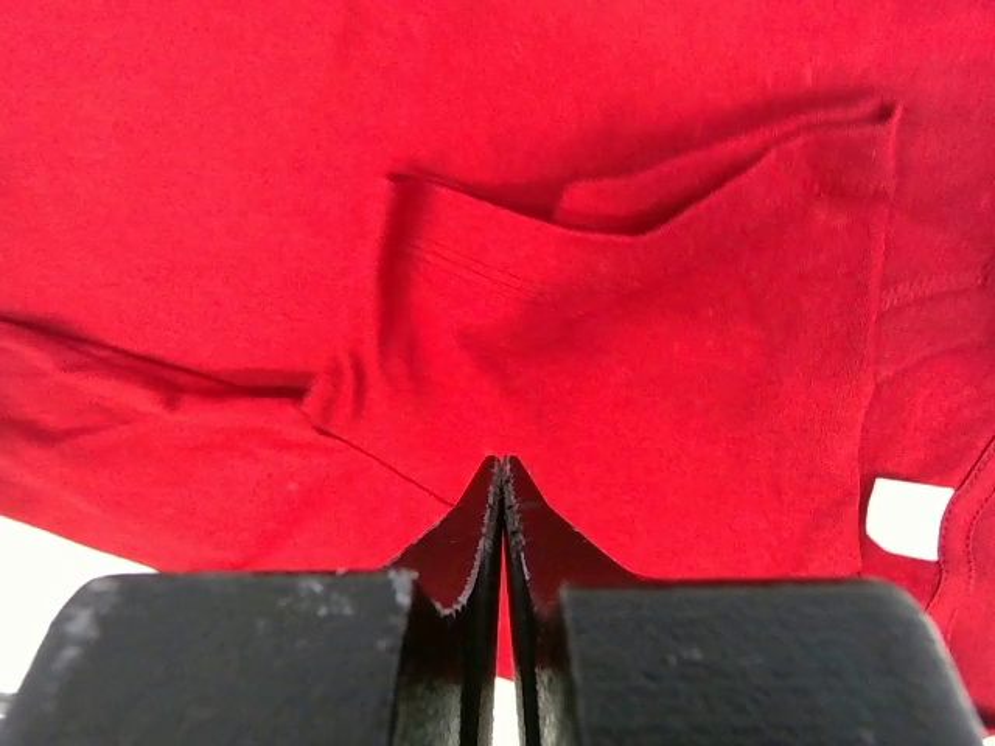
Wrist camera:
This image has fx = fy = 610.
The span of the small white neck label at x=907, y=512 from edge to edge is 2.4 cm.
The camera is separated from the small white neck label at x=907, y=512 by 20.2 cm.
